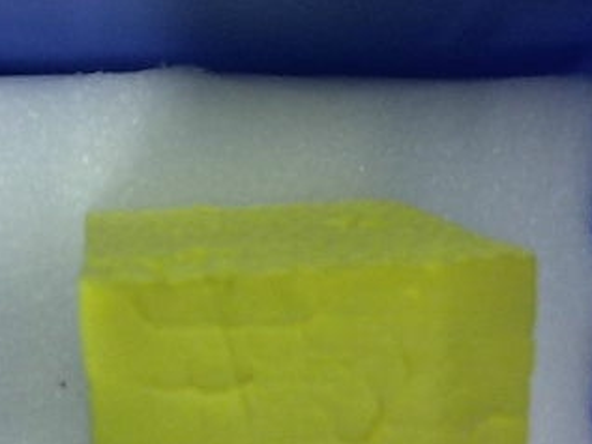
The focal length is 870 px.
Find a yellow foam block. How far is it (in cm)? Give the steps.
Pixel: (311, 370)
Edge pixels: (92, 421), (525, 421)
Span in the image = 525 − 92 = 433 px
Actual span ≈ 6.1 cm
Distance from the camera = focal length × actual span ÷ span in the image = 870 × 6.1 ÷ 433 = 12.3 cm
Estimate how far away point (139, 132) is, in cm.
17.4
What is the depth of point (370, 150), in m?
0.179
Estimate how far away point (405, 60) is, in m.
0.179
